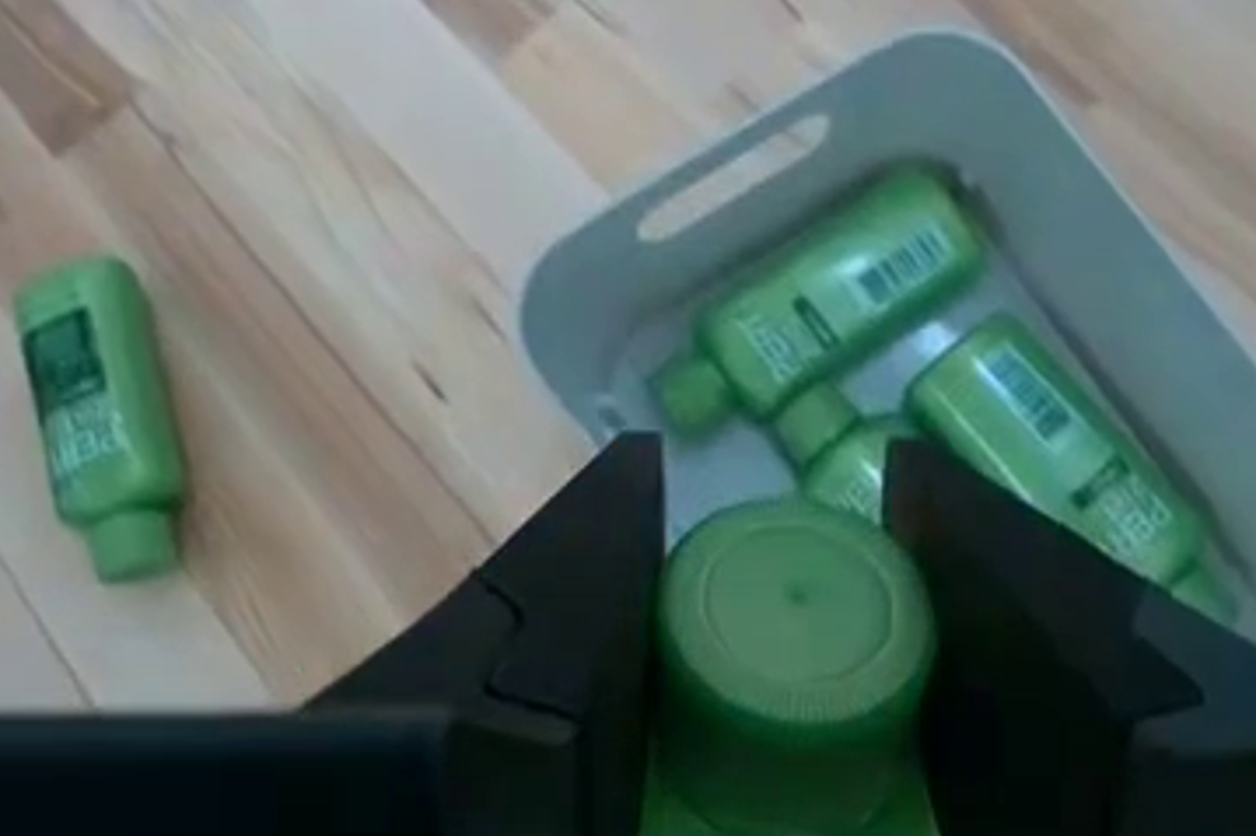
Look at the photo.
Which side of the frame should the arm head for if it wants to touch the green cap at pixel (x=134, y=536): right or left? left
Would a line sliding down from the top of the photo reach the green bottle at pixel (x=82, y=306) before the green cap at pixel (x=134, y=536)? yes
Printing this photo line by line beginning at the top, would the green cap at pixel (x=134, y=536) start printing later than the green bottle at pixel (x=82, y=306)? yes
